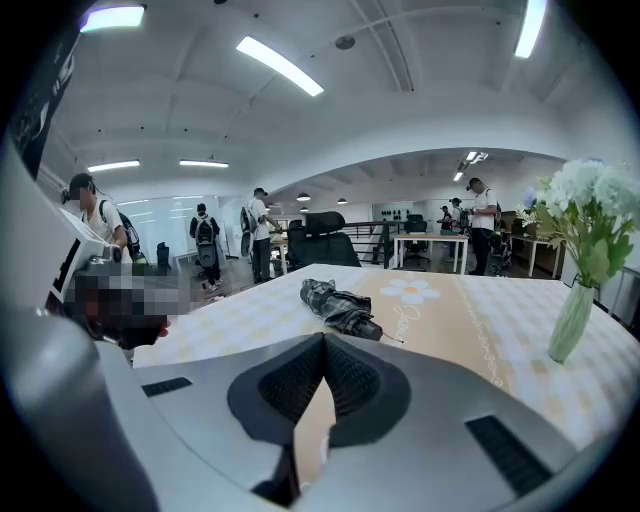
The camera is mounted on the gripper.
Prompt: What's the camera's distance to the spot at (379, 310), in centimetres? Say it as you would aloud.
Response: Thirty-three centimetres

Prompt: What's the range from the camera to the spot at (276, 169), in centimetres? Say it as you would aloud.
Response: Three hundred seventy-one centimetres

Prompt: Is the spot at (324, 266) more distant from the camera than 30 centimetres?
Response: Yes

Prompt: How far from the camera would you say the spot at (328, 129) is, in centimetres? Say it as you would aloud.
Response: Two hundred sixty-five centimetres

